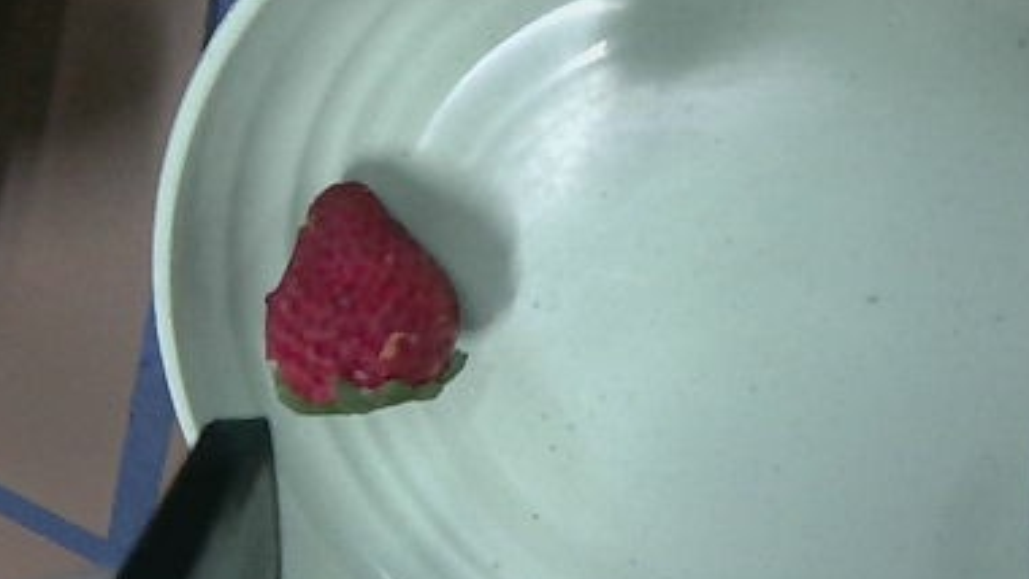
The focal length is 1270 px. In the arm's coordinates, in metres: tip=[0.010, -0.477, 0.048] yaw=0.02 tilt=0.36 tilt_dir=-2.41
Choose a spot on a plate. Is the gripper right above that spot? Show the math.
Plate: pixel (840, 120)
Where the gripper would land: (713, 282)
Gap right in the image ≈ 0.017 m
Gap up in the image ≈ 0.030 m
Image right, in the arm's axes = (cos(yaw), sin(yaw)) = (cos(0.02), sin(0.02)) = (1.000, 0.020)
Image up, in the arm's axes = (-sin(yaw), cos(yaw)) = (-0.020, 1.000)
Move = gap right · image right + gap up · image up = 0.017 · (1.000, 0.020) + 0.030 · (-0.020, 1.000) = (0.016, 0.030) m
New position = tip + move = (0.010, -0.477) + (0.016, 0.030) = (0.026, -0.447) m
Distance to move = √(0.016² + 0.030²) = 0.034 m
Lined up (within 0.02 m)? 0.034 ≥ 0.02, so no
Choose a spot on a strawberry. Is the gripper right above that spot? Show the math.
Strawberry: pixel (364, 304)
Where the gripper would land: (713, 282)
Gap right in the image ≈ -0.049 m
Gap up in the image ≈ -0.001 m
Image right, in the arm's axes = (cos(yaw), sin(yaw)) = (cos(0.02), sin(0.02)) = (1.000, 0.020)
Image up, in the arm's axes = (-sin(yaw), cos(yaw)) = (-0.020, 1.000)
Move = gap right · image right + gap up · image up = -0.049 · (1.000, 0.020) + (-0.001) · (-0.020, 1.000) = (-0.049, -0.002) m
New position = tip + move = (0.010, -0.477) + (-0.049, -0.002) = (-0.039, -0.479) m
Distance to move = √((-0.049)² + (-0.002)²) = 0.049 m
Lined up (within 0.02 m)? 0.049 ≥ 0.02, so no
